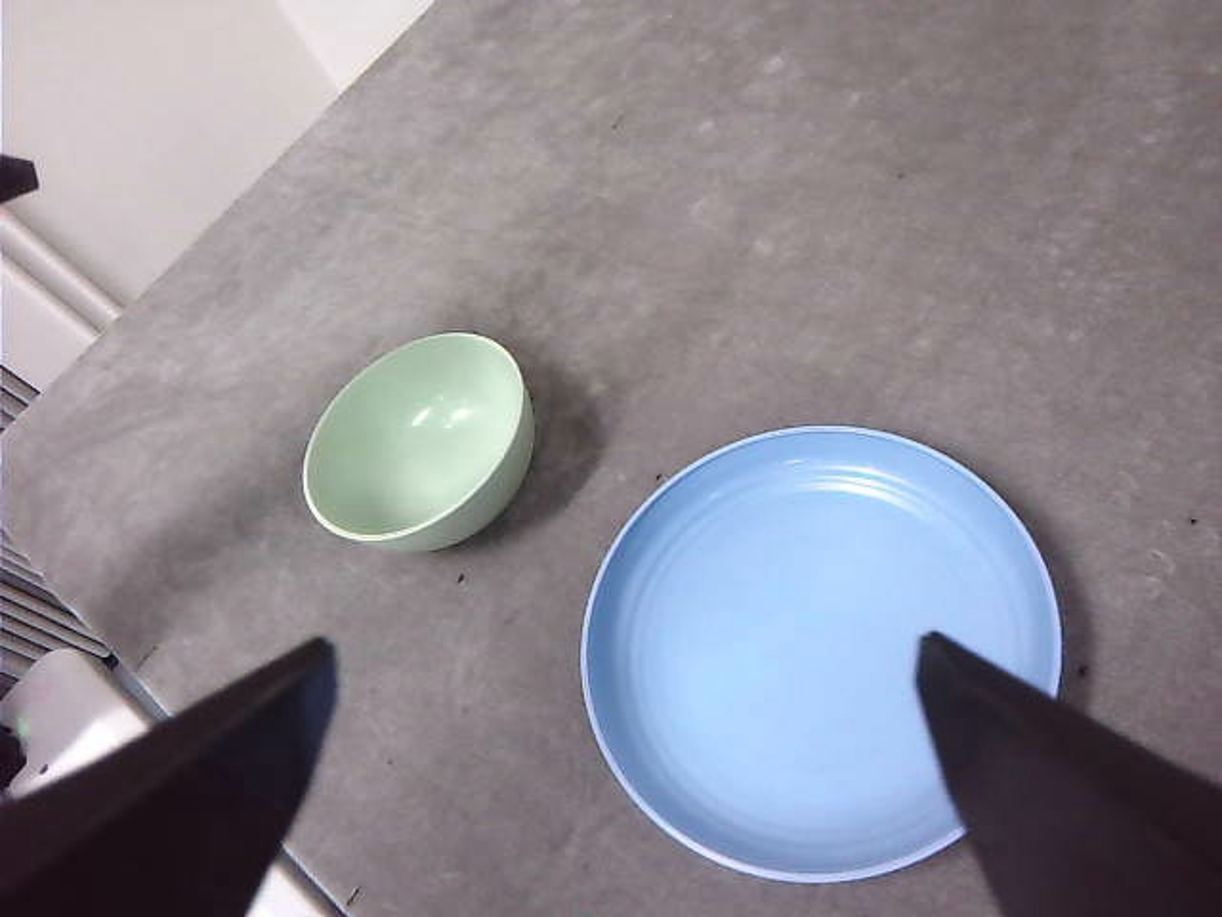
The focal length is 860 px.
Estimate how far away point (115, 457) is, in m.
0.644
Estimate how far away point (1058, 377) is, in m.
0.416
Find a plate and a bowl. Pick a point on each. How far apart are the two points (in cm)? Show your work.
Plate: at (823, 650), depth ≈ 38.0 cm
Bowl: at (422, 438), depth ≈ 54.3 cm
Gap in the image plane ≈ 23.6 cm
Depth gap = 54.3 − 38.0 = 16.3 cm
Distance = √(gap in the image plane² + depth gap²) = √(23.6² + 16.3²) = 28.7 cm
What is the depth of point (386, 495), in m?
0.524
